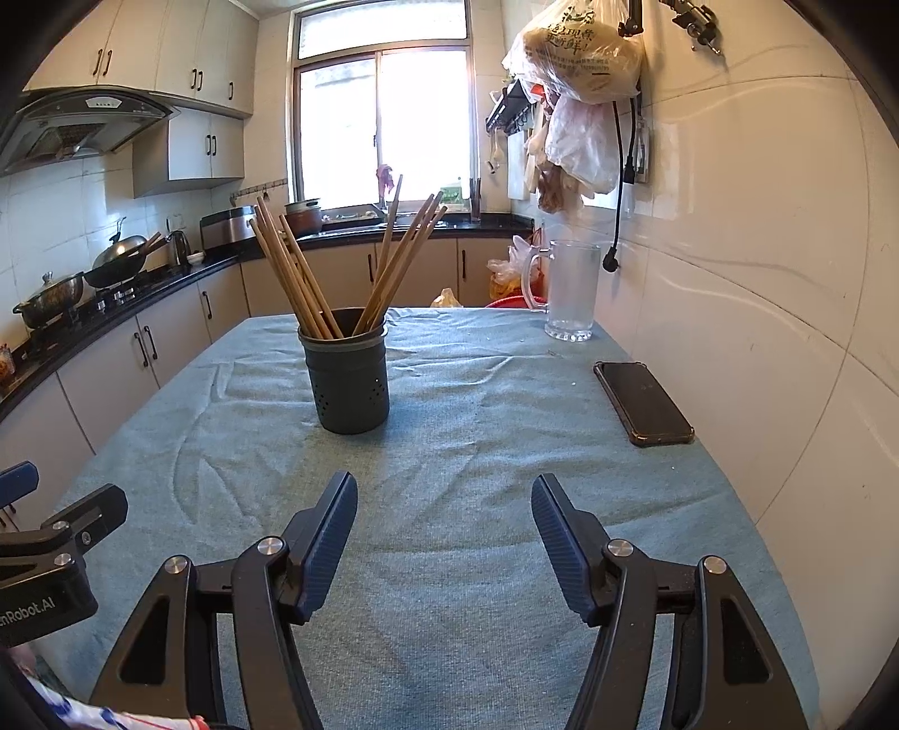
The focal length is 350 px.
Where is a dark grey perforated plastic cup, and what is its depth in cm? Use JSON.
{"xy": [348, 371], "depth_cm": 28.6}
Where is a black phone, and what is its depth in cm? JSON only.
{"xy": [647, 411], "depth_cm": 32.6}
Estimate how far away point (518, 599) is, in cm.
17.7
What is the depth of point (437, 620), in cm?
16.7
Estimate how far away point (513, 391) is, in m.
0.383
